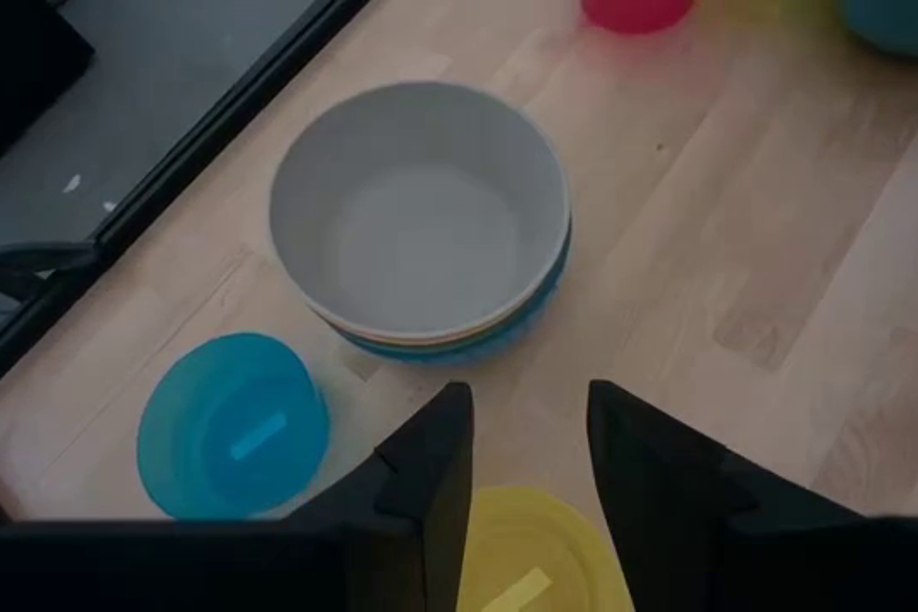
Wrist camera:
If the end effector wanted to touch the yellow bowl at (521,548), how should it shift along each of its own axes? Right: 1.1cm; down: 18.4cm; forward: 15.8cm
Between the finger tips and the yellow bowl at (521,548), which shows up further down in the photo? The yellow bowl at (521,548)
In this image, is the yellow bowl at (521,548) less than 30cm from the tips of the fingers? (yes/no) Yes
